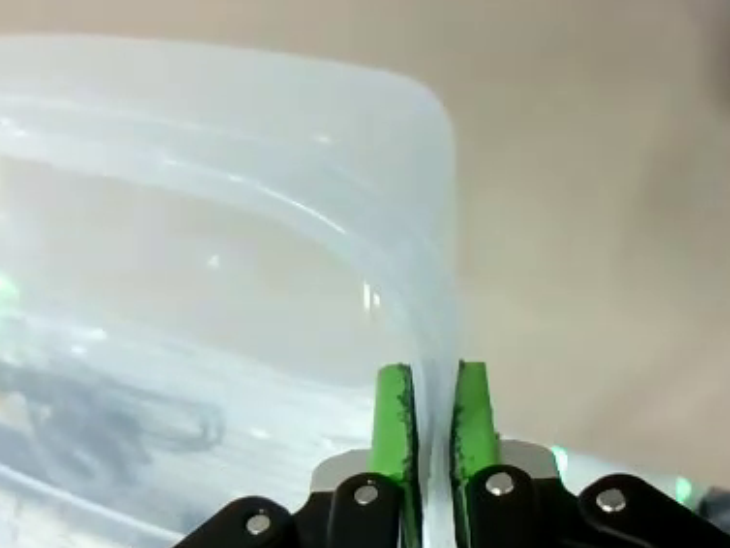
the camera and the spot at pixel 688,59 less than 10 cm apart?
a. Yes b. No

b

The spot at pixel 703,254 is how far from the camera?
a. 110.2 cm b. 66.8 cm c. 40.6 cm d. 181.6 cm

c

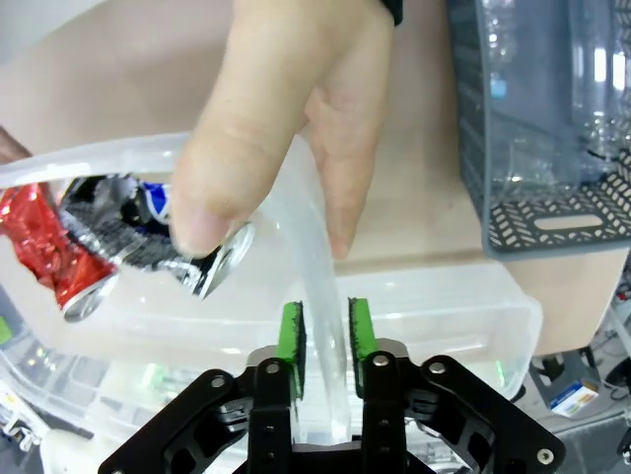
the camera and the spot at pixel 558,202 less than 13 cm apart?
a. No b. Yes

a

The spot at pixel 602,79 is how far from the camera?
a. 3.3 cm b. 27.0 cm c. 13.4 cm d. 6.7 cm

b

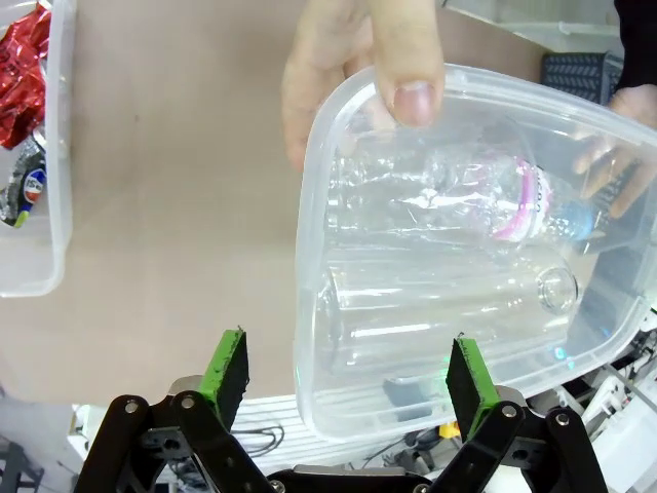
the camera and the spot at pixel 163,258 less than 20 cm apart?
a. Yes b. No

b

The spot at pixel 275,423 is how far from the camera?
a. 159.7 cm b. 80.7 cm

b

